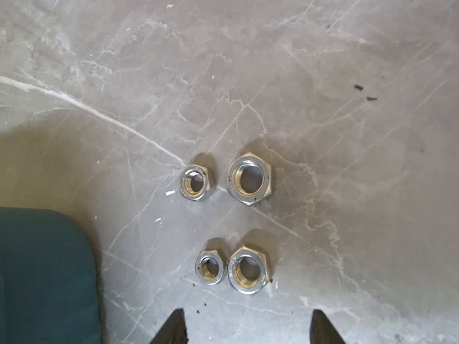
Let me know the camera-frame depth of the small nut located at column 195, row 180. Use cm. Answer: Roughly 15.8 centimetres.
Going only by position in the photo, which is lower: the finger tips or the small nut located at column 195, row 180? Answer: The finger tips.
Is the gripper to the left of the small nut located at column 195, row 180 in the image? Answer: No.
